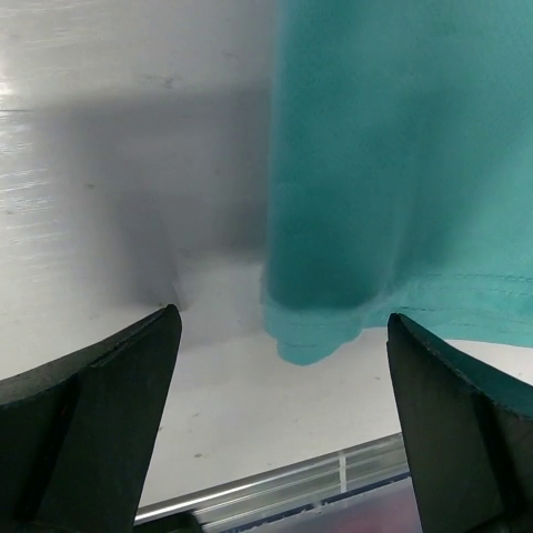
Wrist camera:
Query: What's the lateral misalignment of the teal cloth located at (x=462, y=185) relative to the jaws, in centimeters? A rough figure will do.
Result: For the teal cloth located at (x=462, y=185): 6cm right.
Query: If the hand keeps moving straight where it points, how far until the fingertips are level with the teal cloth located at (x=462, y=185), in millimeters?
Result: Roughly 26mm.
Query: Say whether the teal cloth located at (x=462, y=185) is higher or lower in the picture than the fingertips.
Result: In the picture, the teal cloth located at (x=462, y=185) appears higher than the fingertips.
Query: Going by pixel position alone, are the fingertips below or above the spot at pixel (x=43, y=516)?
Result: In the image, the fingertips are above the spot at pixel (x=43, y=516).
